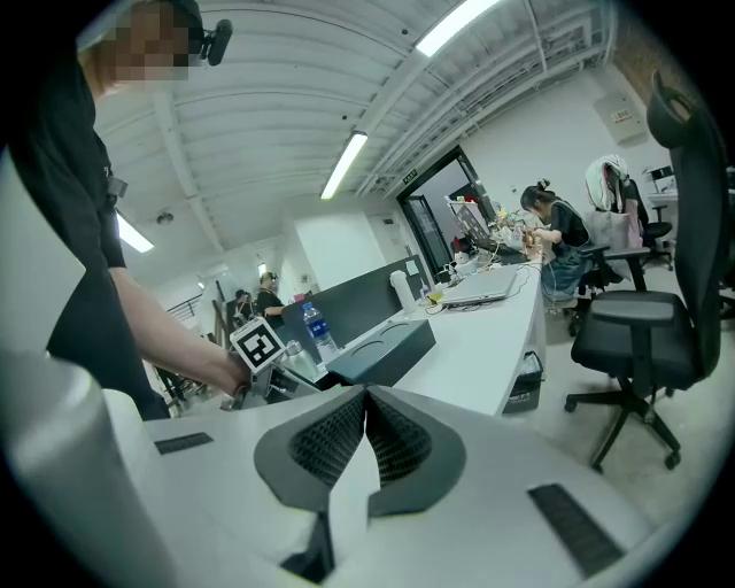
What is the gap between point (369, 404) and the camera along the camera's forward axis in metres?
0.096

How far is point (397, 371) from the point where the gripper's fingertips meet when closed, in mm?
264

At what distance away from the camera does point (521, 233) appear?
69.9cm

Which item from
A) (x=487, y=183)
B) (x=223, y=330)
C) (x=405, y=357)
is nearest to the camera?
(x=405, y=357)

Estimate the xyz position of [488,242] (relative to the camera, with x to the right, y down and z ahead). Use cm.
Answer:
(71.2, -32.5, 87.2)

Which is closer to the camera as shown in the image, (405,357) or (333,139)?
(405,357)

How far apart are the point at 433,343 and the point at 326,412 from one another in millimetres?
400

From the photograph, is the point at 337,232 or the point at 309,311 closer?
the point at 309,311

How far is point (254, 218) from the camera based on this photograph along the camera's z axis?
100.66 inches

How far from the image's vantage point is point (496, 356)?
265 millimetres

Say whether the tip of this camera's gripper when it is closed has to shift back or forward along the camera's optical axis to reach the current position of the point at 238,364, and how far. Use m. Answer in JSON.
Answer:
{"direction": "forward", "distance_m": 0.118}

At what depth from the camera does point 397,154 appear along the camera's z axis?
2328 millimetres

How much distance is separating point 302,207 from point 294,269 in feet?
3.890

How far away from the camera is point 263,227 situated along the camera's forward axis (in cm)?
298.5

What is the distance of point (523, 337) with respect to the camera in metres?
0.269

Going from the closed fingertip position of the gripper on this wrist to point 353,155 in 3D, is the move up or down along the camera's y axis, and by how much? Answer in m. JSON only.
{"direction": "up", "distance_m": 1.730}

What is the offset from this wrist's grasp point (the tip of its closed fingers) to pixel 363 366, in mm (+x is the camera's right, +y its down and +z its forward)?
(0, 78, 213)

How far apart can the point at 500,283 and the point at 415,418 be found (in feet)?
2.082

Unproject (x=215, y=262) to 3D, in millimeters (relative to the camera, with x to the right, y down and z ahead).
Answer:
(-3116, -740, 2867)

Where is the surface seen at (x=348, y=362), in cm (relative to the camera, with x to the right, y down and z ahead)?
(-4.1, 14.2, 37.2)

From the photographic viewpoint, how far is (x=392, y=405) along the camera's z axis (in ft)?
0.254

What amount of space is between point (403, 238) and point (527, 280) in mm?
3550

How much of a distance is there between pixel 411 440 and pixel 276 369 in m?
0.256

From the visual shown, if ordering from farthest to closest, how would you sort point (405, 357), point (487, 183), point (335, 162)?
point (487, 183) → point (335, 162) → point (405, 357)

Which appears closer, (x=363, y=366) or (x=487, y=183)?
(x=363, y=366)

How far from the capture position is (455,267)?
1.149m

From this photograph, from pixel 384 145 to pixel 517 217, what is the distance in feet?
7.226
